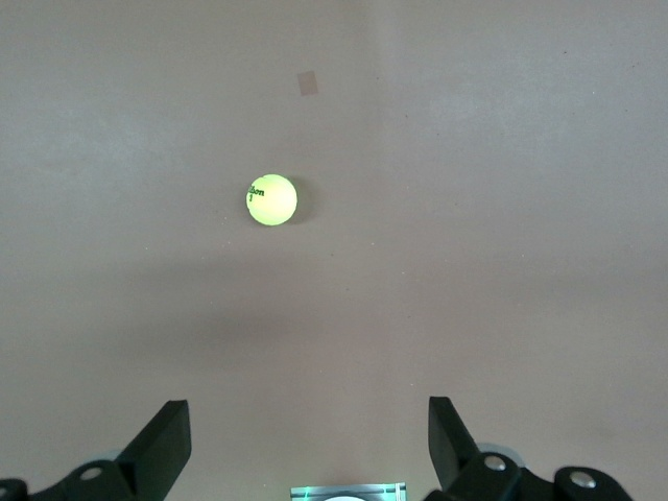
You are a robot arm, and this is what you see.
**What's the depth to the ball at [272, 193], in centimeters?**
~52.7 cm

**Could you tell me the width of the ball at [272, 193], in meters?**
~0.066 m

